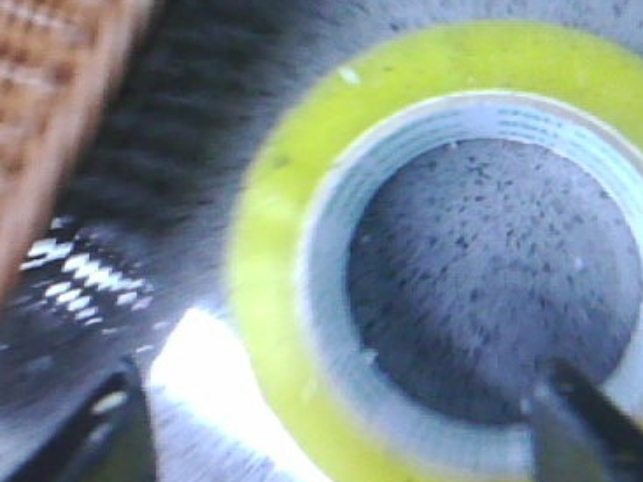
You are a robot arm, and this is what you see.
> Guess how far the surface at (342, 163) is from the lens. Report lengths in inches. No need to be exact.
7 inches
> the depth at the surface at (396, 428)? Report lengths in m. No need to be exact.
0.18 metres
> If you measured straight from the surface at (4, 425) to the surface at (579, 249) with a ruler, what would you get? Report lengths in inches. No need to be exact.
7 inches
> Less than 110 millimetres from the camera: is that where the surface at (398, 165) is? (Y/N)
N
